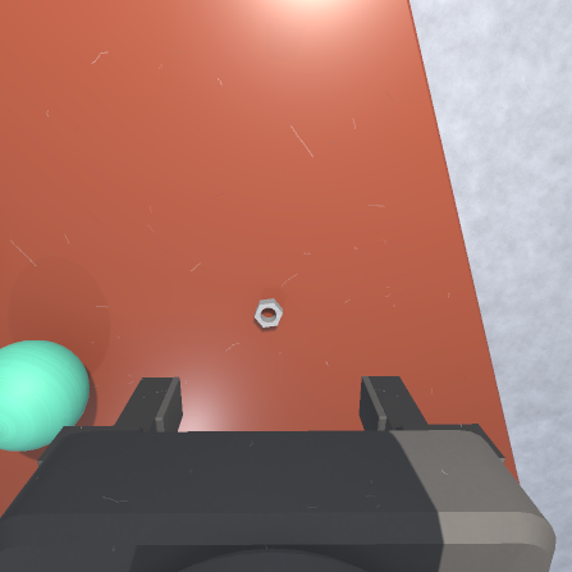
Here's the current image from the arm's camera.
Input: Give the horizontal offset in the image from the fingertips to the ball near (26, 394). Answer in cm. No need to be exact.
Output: Left: 14 cm.
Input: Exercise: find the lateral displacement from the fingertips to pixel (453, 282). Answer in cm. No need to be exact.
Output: Right: 12 cm.
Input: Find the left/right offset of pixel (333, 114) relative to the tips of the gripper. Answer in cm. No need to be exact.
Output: Right: 4 cm.
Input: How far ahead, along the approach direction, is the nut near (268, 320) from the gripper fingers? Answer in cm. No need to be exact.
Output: 12 cm.
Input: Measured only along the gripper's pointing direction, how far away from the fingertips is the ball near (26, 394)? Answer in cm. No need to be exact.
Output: 7 cm.
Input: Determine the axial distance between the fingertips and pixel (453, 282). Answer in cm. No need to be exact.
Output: 12 cm.
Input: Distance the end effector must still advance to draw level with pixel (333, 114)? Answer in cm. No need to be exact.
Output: 12 cm.
